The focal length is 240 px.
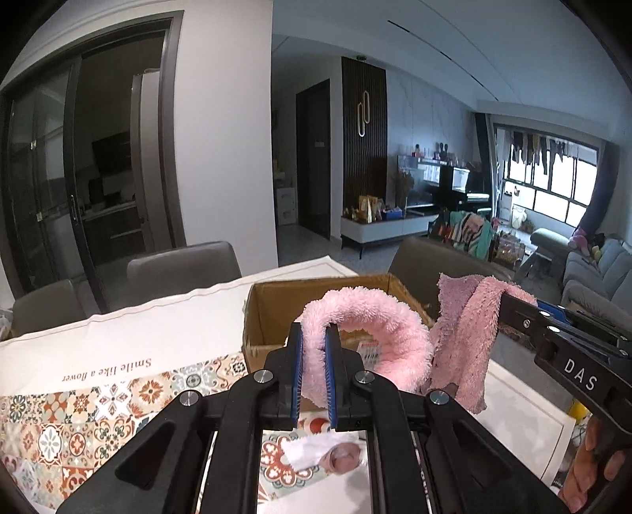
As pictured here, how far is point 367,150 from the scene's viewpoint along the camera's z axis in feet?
8.266

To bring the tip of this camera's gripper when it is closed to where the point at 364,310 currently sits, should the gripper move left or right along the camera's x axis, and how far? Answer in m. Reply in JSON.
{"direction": "right", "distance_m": 0.027}

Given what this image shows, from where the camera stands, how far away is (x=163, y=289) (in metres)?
0.614

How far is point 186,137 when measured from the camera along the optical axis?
106.7cm

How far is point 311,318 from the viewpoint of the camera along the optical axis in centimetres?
11.7

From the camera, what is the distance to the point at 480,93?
2.562m

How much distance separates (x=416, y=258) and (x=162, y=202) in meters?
1.373

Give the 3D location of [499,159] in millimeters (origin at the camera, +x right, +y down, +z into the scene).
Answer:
(3714, -2186, 3422)

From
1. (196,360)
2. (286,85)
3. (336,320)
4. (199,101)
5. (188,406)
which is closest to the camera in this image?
(188,406)

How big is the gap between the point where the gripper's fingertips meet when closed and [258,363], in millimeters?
154

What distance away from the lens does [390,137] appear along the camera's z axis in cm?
260.7

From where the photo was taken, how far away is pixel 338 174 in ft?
8.505

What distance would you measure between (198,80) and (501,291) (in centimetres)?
155.0

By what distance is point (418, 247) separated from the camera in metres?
0.628

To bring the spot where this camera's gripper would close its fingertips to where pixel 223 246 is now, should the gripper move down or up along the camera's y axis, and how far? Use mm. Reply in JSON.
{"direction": "up", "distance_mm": 103}

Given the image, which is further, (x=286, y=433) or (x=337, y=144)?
(x=337, y=144)

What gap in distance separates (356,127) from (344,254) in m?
1.455

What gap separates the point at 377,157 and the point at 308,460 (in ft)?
9.685

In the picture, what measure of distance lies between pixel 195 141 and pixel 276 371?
4.650 ft

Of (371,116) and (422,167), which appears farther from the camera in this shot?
(422,167)

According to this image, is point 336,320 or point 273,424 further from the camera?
point 336,320

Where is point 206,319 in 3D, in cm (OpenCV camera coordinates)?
(-24.9, 11.7, 52.3)

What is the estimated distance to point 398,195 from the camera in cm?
280.1

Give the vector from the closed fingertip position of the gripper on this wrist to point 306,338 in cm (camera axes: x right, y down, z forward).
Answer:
(-0.3, -0.3, -2.0)

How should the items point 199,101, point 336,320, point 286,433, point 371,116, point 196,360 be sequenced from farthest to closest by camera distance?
point 371,116 → point 199,101 → point 196,360 → point 286,433 → point 336,320

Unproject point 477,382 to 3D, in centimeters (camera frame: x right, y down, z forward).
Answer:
(11.2, 7.8, 12.5)

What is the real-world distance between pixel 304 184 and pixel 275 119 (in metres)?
1.375
